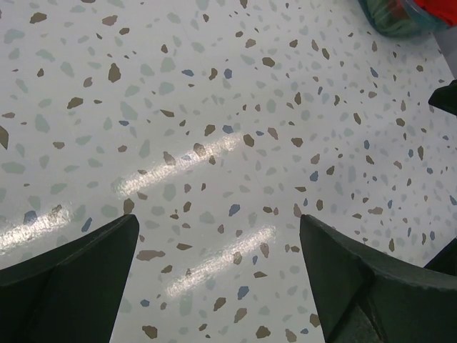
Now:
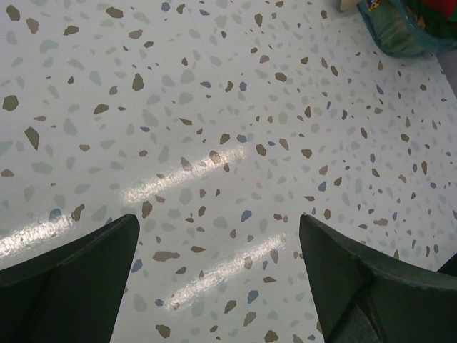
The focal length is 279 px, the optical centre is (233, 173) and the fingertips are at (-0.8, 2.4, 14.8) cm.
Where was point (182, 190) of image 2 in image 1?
[166, 185]
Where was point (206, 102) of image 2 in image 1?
[189, 92]
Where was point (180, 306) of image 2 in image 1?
[167, 305]
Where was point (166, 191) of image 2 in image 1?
[148, 188]
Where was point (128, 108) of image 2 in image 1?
[104, 101]
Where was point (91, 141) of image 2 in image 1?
[65, 138]
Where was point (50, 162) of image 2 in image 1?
[22, 162]
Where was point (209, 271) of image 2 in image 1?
[197, 268]
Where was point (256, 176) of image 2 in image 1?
[244, 168]
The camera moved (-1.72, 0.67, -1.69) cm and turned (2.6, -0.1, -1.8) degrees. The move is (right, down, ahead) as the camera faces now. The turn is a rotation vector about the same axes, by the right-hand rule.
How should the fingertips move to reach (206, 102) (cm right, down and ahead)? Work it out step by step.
Same point in image 1: (189, 92)
Lens distortion: small
Without the rotation = (189, 92) rotated by (-2.6, 0.1, 1.8) degrees = (192, 104)
Parallax in x = 192 - 206 = -14 px
Pixels from centre = 192 - 233 = -41 px
Depth = (focal length * move right - pixels from centre * move ahead) / parallax = (279 * (-1.72) - (-41) * (-1.69)) / (-14) = (-479.88 - 69.29) / (-14) = -549.17 / (-14) = 39.2 cm
Right of the camera = (x - centre x) * depth / focal length = (206 - 233) * 39.2 / 279 = -3.8 cm
Down from the camera = (y - centre y) * depth / focal length = (102 - 173) * 39.2 / 279 = -10.0 cm
From the fingertips = (right, down, depth) - fingertips = (-3.8, -10.0, 39.2) - (-0.8, 2.4, 14.8) = (-3.0, -12.4, 24.4) cm
Between the fingers? no
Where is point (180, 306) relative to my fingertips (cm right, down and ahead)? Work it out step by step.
Same point in image 1: (167, 305)
Lens distortion: small
Without the rotation = (167, 305) rotated by (-2.6, 0.1, 1.8) degrees = (162, 319)
Parallax in x = 162 - 180 = -18 px
Pixels from centre = 162 - 233 = -71 px
Depth = (focal length * move right - pixels from centre * move ahead) / parallax = (279 * (-1.72) - (-71) * (-1.69)) / (-18) = (-479.88 - 119.99) / (-18) = -599.87 / (-18) = 33.3 cm
Right of the camera = (x - centre x) * depth / focal length = (180 - 233) * 33.3 / 279 = -6.3 cm
Down from the camera = (y - centre y) * depth / focal length = (306 - 173) * 33.3 / 279 = 15.9 cm
From the fingertips = (right, down, depth) - fingertips = (-6.3, 15.9, 33.3) - (-0.8, 2.4, 14.8) = (-5.5, 13.5, 18.5) cm
Between the fingers? no
